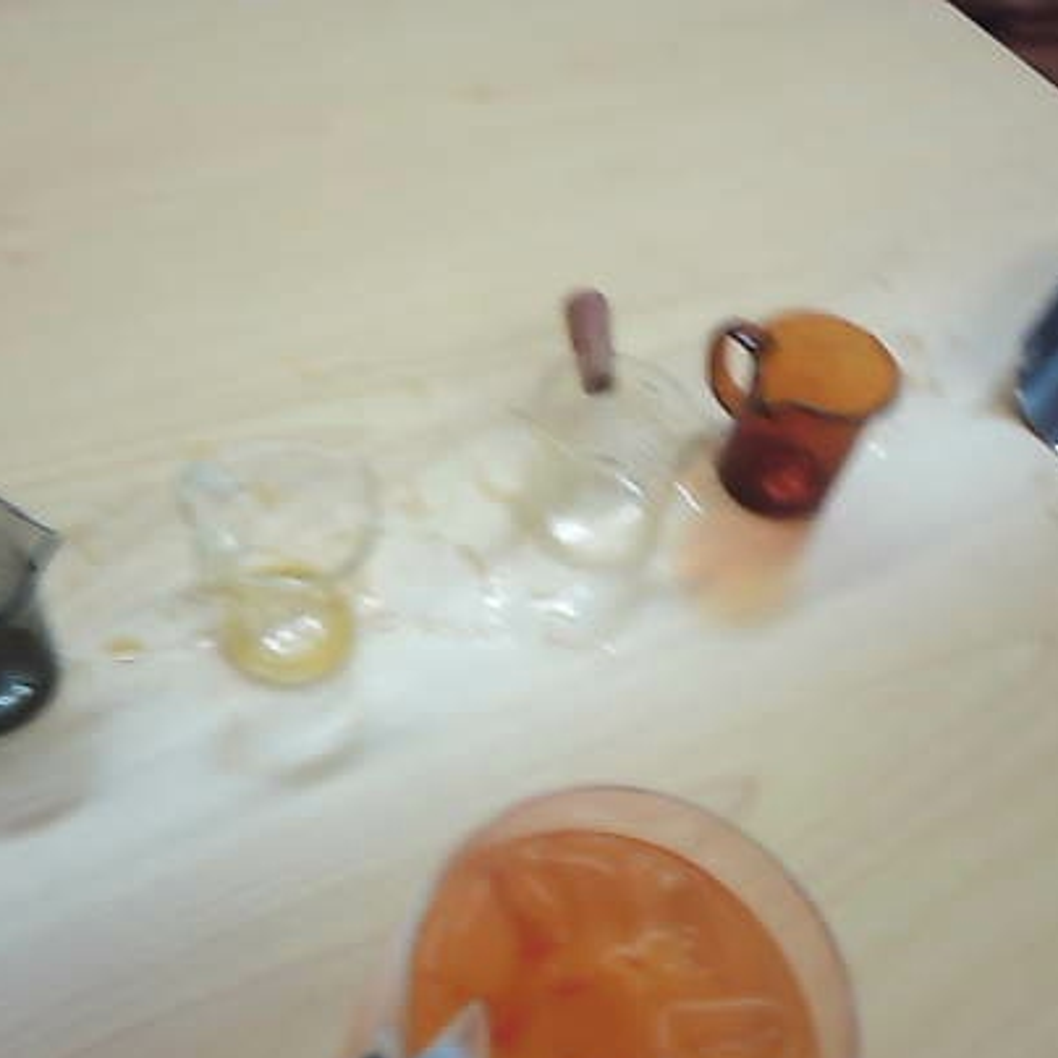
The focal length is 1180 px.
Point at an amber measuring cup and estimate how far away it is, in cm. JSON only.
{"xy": [823, 373], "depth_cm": 46.8}
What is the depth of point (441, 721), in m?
0.41
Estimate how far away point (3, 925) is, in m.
0.35
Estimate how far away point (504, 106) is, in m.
0.62
